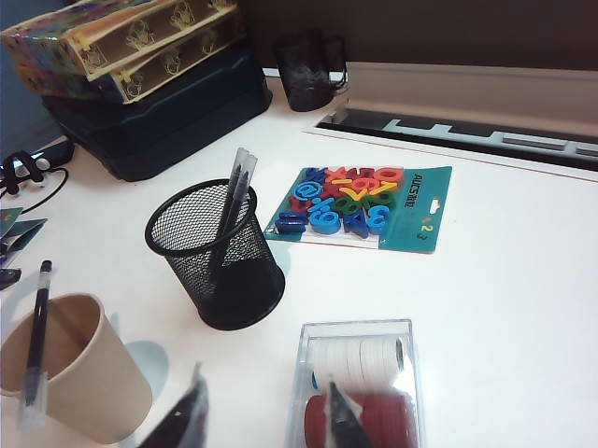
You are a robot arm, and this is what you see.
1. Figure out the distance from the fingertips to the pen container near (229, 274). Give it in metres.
0.239 metres
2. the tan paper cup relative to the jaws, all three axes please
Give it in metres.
left: 0.125 metres, down: 0.152 metres, forward: 0.112 metres
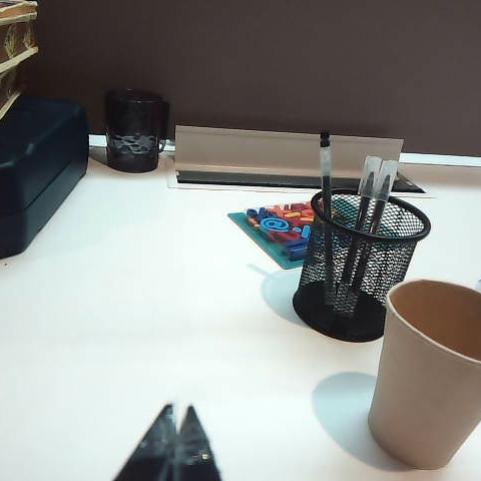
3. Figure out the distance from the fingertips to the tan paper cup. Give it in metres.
0.179 metres
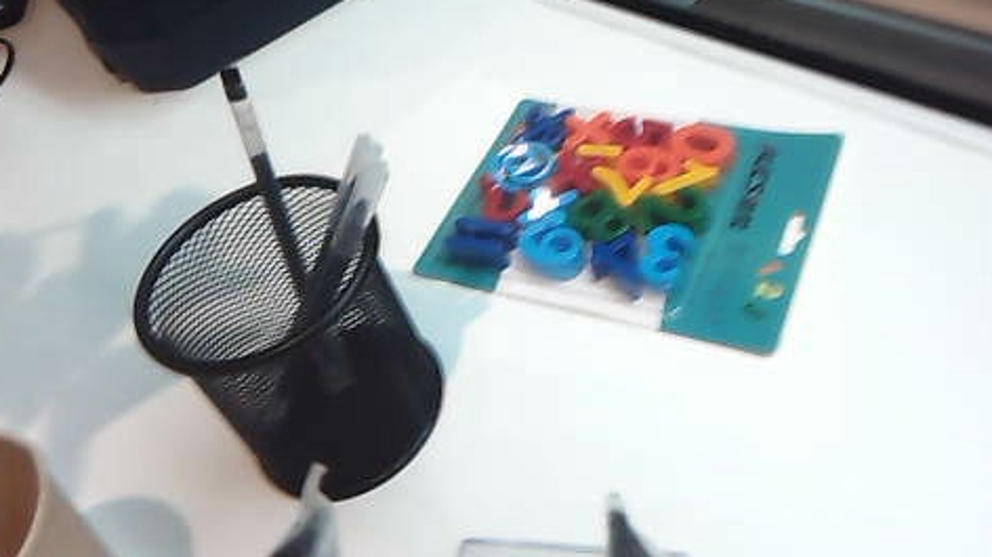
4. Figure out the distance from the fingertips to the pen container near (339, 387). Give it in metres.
0.264 metres
